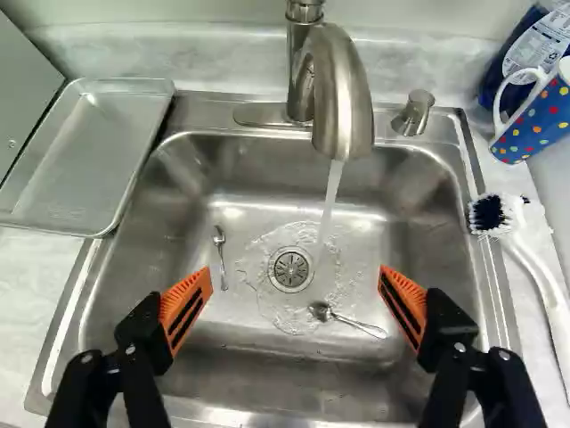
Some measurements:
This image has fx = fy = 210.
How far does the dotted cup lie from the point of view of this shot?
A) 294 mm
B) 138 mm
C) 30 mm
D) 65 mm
A
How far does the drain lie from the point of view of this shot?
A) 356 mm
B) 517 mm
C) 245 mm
B
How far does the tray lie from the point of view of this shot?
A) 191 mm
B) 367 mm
B
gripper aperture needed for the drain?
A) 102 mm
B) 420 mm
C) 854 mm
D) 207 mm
A
